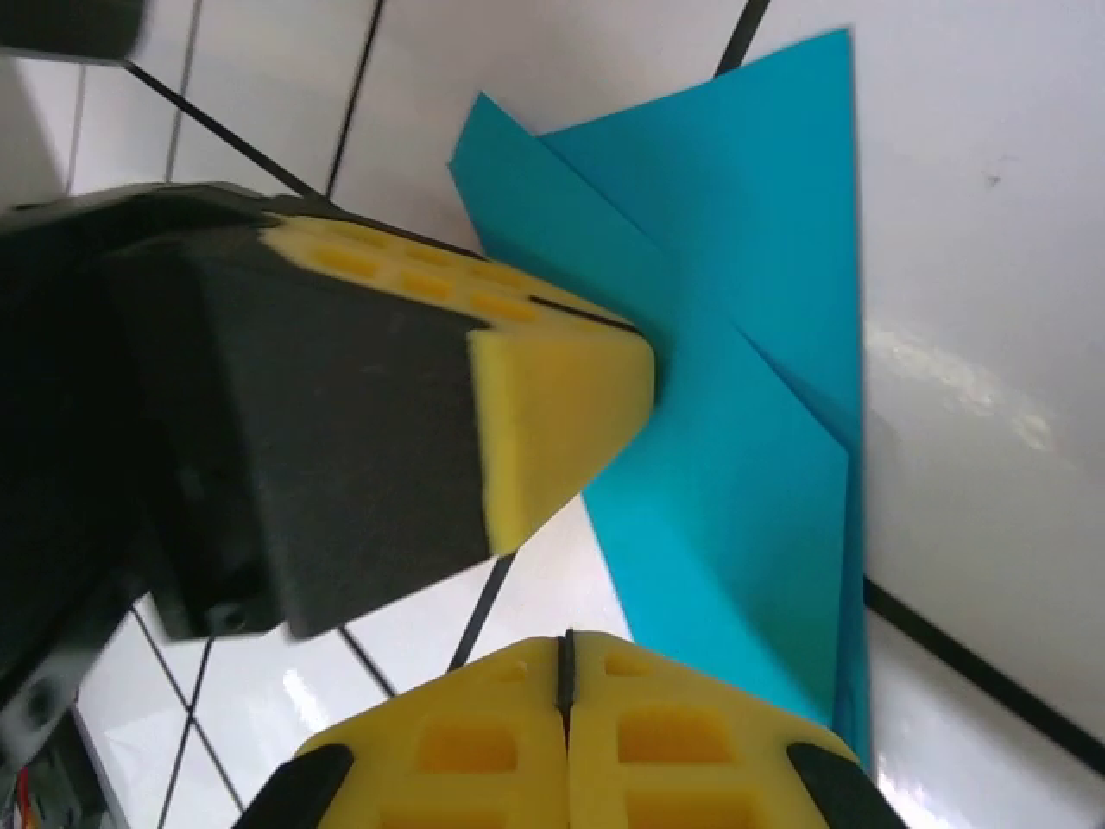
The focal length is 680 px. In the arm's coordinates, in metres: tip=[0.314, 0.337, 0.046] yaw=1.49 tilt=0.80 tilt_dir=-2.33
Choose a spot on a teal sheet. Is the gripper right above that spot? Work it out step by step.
Teal sheet: pixel (696, 208)
Where the gripper would land: (690, 614)
Offset right in the picture ≈ 0.004 m
Offset up in the picture ≈ 0.071 m
Picture right, in the arm's axes = (cos(yaw), sin(yaw)) = (cos(1.49), sin(1.49)) = (0.081, 0.997)
Picture up, in the arm's axes = (-sin(yaw), cos(yaw)) = (-0.997, 0.081)
Move = offset right × picture right + offset up × picture up = 0.004 × (0.081, 0.997) + 0.071 × (-0.997, 0.081) = (-0.070, 0.010) m
Goal = tip + move = (0.314, 0.337) + (-0.070, 0.010) = (0.244, 0.347) m
Distance to move = √((-0.070)² + 0.010²) = 0.071 m
Lined up (within 0.02 m)? 0.071 ≥ 0.02, so no
